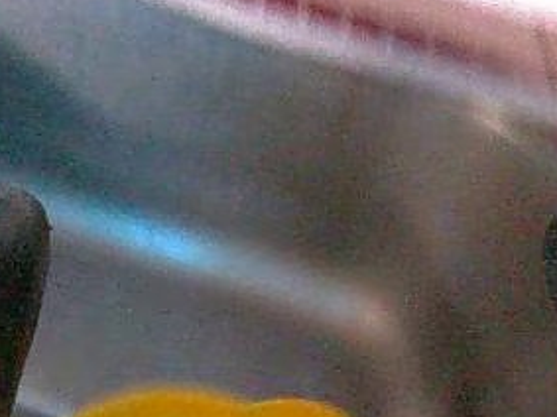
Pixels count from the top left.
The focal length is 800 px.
Tell me how far into the scene the spot at pixel (x=16, y=341) sits, measured from the camera. No need to be exact.
Answer:
The depth is 9 cm.
How far is the spot at pixel (x=451, y=148) from the spot at pixel (x=14, y=349)? No need to be exact.
Answer:
Straight line: 26 cm.
Tell me how far into the scene the spot at pixel (x=451, y=148) sits, measured from the camera. No need to be exact.
Answer:
33 cm from the camera.
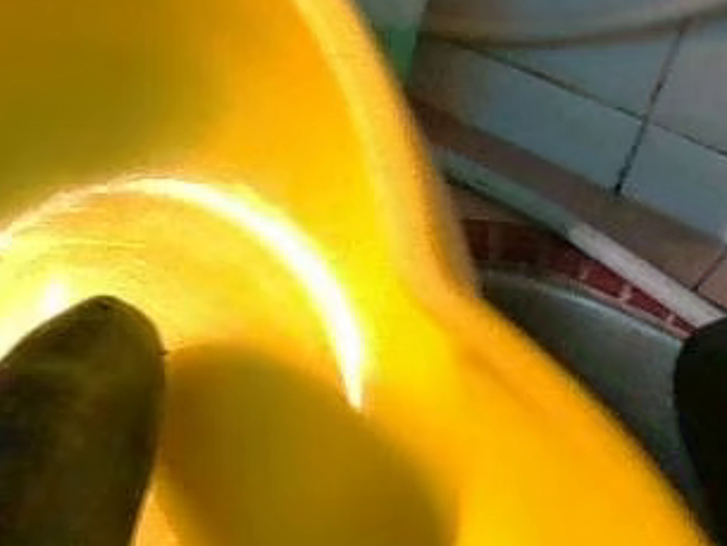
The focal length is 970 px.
Tell me how far into the scene the spot at pixel (x=618, y=499) sits, measured from the camera. No need to be exact.
Answer:
The depth is 6 cm.
How far is the spot at pixel (x=189, y=444) from the spot at pixel (x=525, y=175)? No need to be exact.
Answer:
Straight line: 34 cm.
Tell me how far into the scene the spot at pixel (x=561, y=65) sits, measured from the camera. No need to be exact.
Answer:
44 cm from the camera.
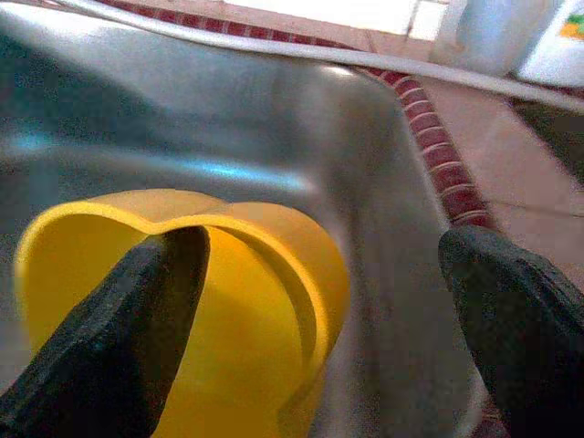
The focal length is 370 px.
Tell me how far into the scene the spot at pixel (x=477, y=257) sits, measured from the camera. No need to be exact.
Answer:
The depth is 8 cm.
How far is the spot at pixel (x=179, y=276) from the spot at pixel (x=187, y=174)? No need to be exact.
Answer:
Straight line: 31 cm.
Tell me how far into the scene the spot at pixel (x=448, y=161) sits, measured from the camera. No need to be exact.
Answer:
20 cm from the camera.
